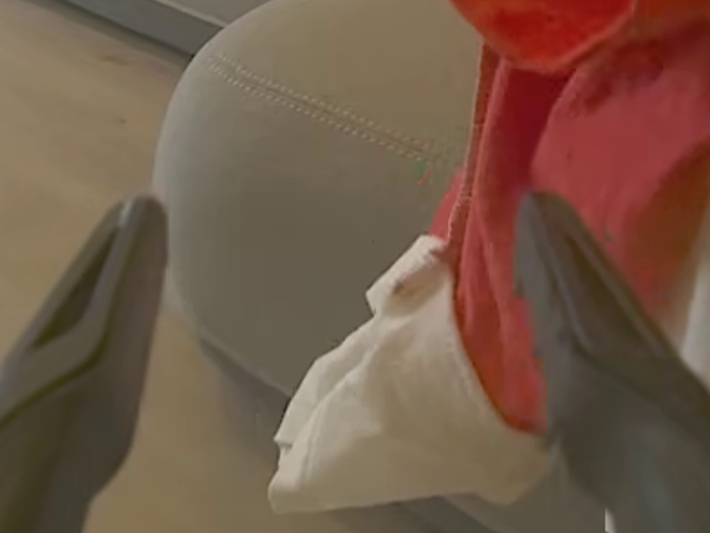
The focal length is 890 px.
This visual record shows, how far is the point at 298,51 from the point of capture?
22.64 inches

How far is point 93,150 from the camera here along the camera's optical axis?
1.104 metres

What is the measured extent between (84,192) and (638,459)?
40.05 inches

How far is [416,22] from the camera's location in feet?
1.913

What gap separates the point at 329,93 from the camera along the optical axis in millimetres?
547

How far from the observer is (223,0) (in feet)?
3.698

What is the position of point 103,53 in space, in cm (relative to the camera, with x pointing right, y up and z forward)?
(-38.4, 32.3, 131.4)

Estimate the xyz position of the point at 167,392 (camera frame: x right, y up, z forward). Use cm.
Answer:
(-16.5, -10.7, 80.4)

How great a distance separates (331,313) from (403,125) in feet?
0.455

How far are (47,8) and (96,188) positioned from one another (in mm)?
557

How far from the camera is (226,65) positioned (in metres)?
0.585

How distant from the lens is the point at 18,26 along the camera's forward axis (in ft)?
4.493

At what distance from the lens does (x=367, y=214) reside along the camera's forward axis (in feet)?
1.748

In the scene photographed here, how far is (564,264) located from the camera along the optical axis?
96 mm

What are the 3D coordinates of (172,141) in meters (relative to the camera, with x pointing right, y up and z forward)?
(-0.131, 0.089, 0.625)

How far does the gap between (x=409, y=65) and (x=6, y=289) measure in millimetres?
543

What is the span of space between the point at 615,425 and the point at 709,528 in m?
0.014
